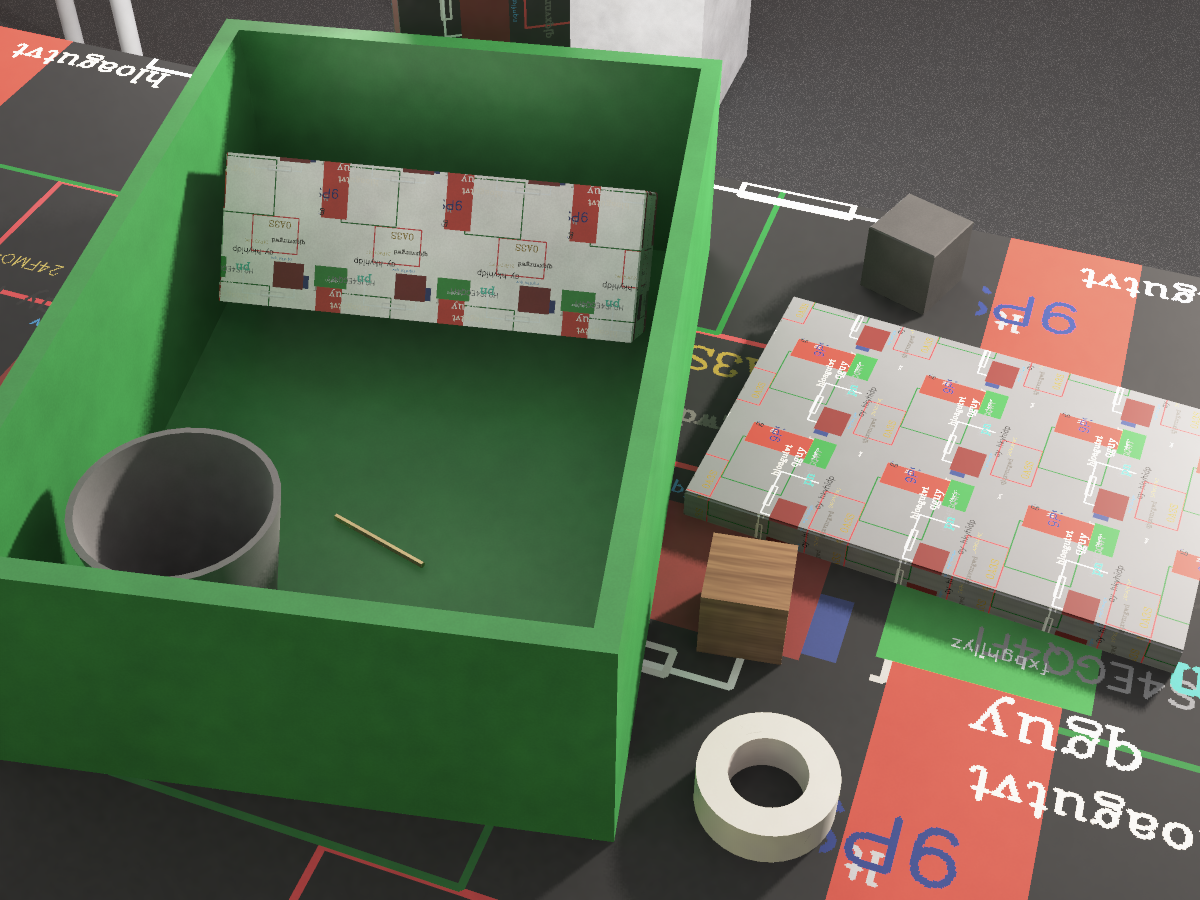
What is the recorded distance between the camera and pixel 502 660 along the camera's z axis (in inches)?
21.31

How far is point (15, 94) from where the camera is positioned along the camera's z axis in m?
0.987

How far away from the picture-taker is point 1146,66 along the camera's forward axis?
262.2 centimetres

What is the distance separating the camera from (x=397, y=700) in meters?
0.568

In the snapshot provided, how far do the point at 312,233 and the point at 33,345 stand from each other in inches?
6.62

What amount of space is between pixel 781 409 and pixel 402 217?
0.206 m

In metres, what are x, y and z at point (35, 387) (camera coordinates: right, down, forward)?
(-0.226, -0.025, 0.630)

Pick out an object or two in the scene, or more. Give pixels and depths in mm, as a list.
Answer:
- cup [181,509]: 681 mm

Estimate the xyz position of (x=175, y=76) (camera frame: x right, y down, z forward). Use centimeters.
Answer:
(-27.1, -23.8, 100.2)

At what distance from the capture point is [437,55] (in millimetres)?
806

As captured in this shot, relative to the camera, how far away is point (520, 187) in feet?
2.462

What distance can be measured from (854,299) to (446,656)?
1.281 feet

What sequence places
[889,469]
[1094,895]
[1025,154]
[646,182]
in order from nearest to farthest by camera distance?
[1094,895] → [889,469] → [646,182] → [1025,154]

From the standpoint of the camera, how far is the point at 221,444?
661 mm

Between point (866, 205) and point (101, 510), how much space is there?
1.840 m

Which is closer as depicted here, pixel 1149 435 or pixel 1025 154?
pixel 1149 435

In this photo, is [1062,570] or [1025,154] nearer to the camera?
[1062,570]

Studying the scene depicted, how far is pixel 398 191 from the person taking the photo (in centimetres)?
75.8
